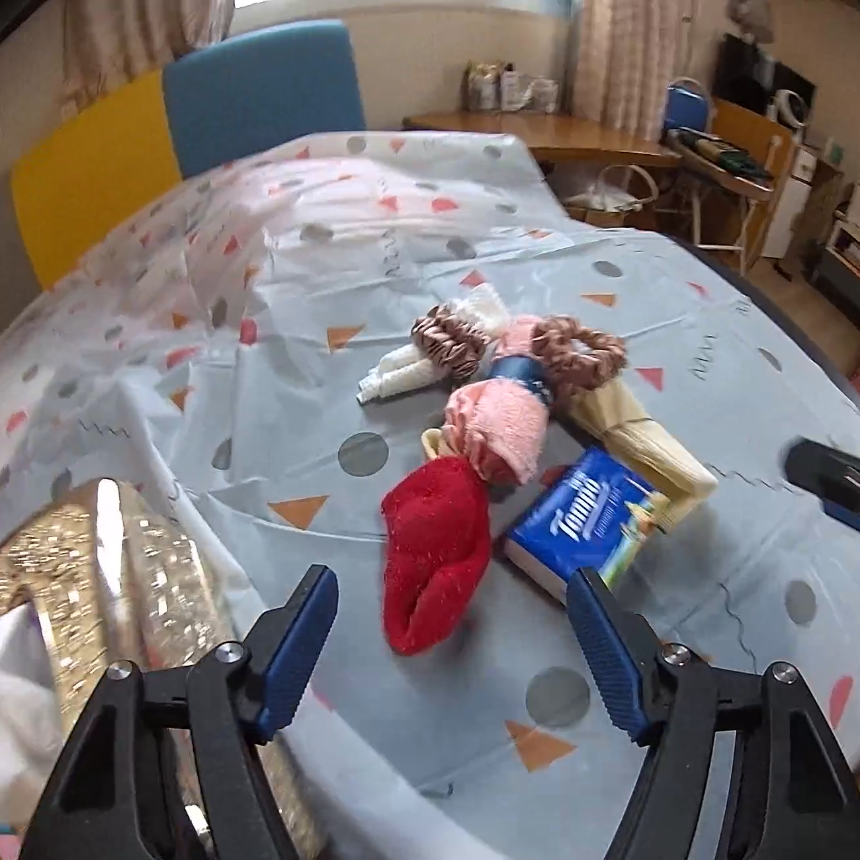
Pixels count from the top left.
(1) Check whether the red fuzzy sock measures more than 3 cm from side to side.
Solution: yes
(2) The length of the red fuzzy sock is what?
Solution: It comes to about 8.5 cm.
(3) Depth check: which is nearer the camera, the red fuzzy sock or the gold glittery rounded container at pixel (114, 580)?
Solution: The gold glittery rounded container is closest.
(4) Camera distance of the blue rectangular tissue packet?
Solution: It's 18.3 cm away.
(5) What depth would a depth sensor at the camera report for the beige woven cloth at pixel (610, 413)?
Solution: The camera is 22.3 cm from the beige woven cloth at pixel (610, 413).
